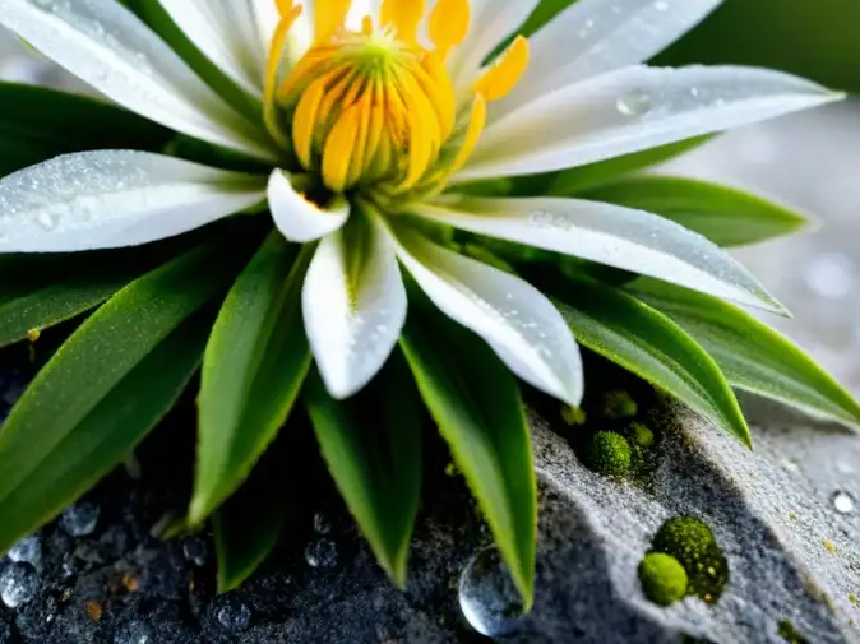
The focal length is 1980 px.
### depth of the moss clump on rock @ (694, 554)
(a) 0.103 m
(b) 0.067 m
a

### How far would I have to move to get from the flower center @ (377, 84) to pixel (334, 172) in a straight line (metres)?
0.006 m.

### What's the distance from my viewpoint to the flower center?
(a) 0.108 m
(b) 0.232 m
a

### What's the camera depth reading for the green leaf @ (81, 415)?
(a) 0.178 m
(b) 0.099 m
b

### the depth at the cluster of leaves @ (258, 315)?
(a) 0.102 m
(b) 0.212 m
a

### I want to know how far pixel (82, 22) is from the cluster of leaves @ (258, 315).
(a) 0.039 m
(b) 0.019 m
b

